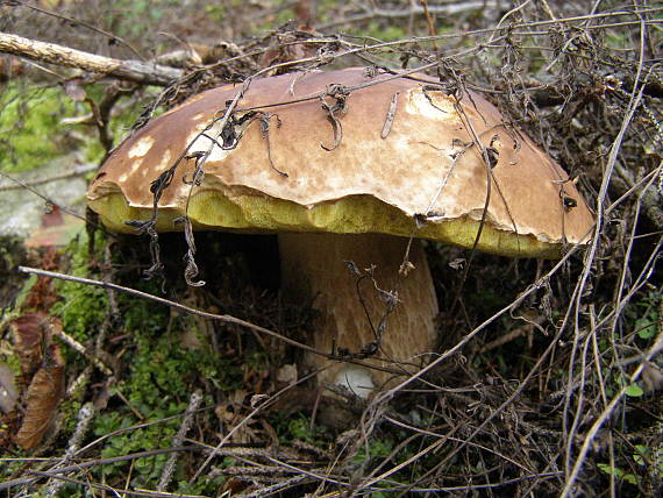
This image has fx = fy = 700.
The mushroom @ <350, 197> sits 19.1cm from the camera.
The distance between the lens and the curled dry leaf @ <42, 399> is 24.7cm.
